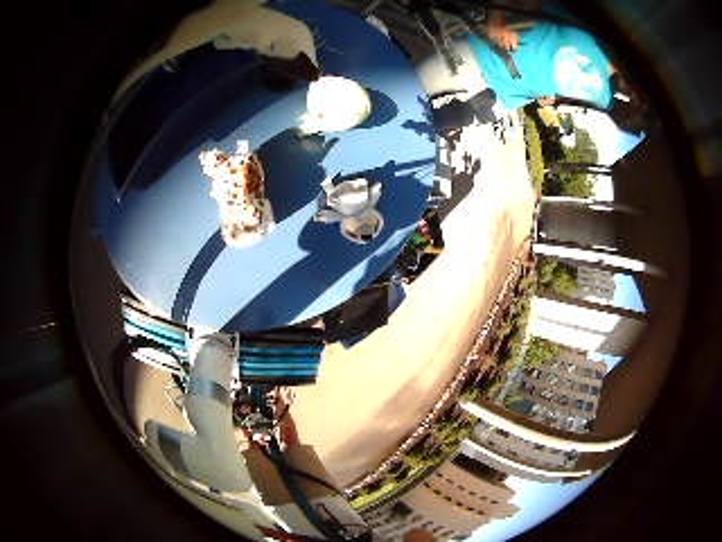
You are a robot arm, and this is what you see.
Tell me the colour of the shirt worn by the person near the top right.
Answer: The shirt is bright turquoise blue.
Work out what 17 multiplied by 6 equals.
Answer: 17 multiplied by 6 equals 102.
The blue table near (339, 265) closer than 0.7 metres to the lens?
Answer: yep
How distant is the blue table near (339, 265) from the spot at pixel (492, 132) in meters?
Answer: 4.69
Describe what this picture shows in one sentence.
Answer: A fisheye view of a sunlit outdoor patio shows a round table with a few items on it, a person nearby, and buildings and greenery beyond a paved area.
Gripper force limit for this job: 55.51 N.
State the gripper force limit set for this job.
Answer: The gripper force limit is 55.51 N.
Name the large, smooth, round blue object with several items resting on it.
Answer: A table
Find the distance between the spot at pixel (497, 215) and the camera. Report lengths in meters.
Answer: 3.23
